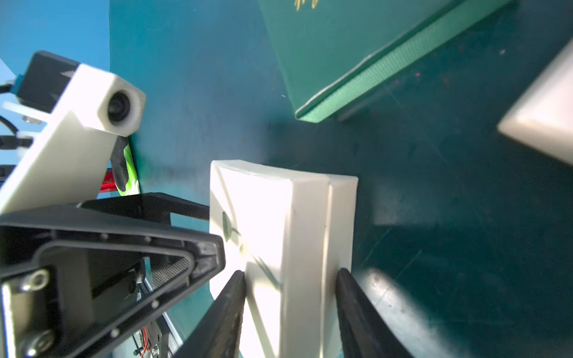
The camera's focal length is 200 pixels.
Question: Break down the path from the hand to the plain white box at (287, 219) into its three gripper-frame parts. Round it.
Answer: right by 0 centimeters, up by 4 centimeters, back by 1 centimeter

